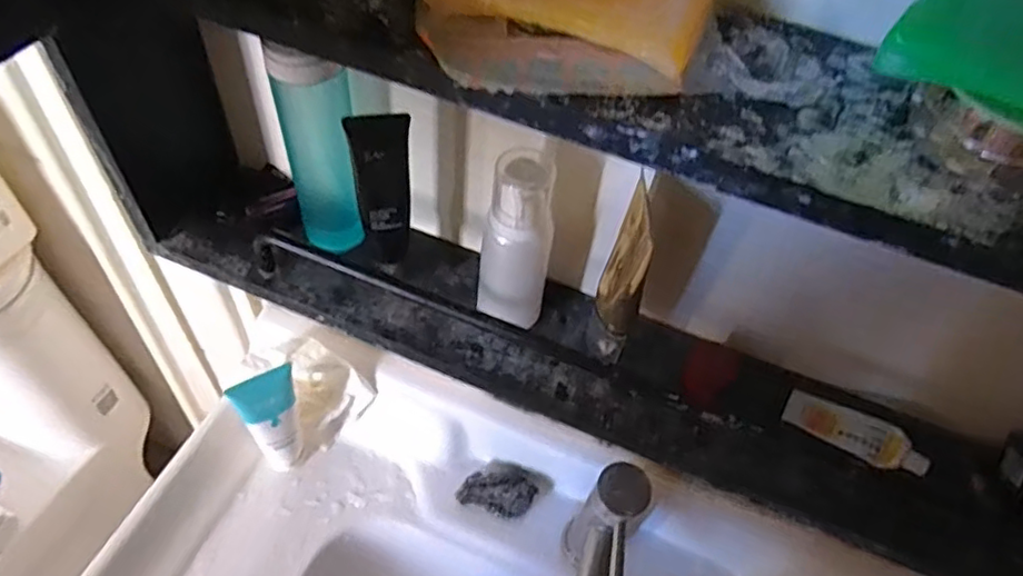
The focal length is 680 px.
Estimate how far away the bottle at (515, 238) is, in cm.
43.3
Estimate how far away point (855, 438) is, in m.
0.431
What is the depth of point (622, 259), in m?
0.413
